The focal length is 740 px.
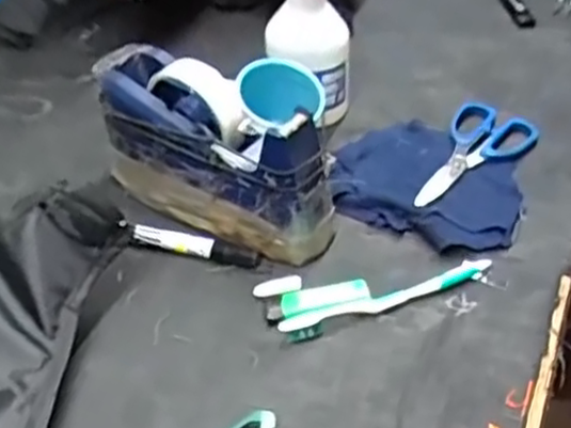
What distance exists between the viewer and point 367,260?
2.016 ft

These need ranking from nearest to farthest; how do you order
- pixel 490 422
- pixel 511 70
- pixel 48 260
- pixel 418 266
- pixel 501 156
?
pixel 490 422 → pixel 48 260 → pixel 418 266 → pixel 501 156 → pixel 511 70

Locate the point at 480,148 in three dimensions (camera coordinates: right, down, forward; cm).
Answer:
(18.5, -6.2, 69.2)

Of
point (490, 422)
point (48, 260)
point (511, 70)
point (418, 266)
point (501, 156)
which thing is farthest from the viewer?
point (511, 70)

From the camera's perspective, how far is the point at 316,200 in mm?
596

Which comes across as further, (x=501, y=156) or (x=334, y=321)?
(x=501, y=156)

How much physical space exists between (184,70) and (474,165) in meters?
0.27

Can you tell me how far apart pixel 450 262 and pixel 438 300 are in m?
0.04

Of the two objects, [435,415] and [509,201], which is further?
[509,201]

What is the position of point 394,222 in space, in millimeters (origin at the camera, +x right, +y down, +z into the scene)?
(93, 7, 632)

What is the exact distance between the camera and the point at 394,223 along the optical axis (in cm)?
63.2

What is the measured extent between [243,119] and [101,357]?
0.692ft

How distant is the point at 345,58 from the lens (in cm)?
74.2

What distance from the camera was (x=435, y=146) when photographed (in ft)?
2.31

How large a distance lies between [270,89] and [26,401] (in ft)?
1.08

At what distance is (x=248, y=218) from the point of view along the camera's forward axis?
0.60 m

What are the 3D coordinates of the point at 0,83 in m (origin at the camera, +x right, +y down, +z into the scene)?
(-0.284, -0.130, 0.818)

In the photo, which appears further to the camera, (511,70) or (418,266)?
(511,70)

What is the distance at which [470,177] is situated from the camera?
667 millimetres

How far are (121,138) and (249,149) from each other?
4.60 inches

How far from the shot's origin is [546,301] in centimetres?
57.2

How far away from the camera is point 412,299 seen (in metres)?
0.57

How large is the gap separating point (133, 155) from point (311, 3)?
21.1 cm
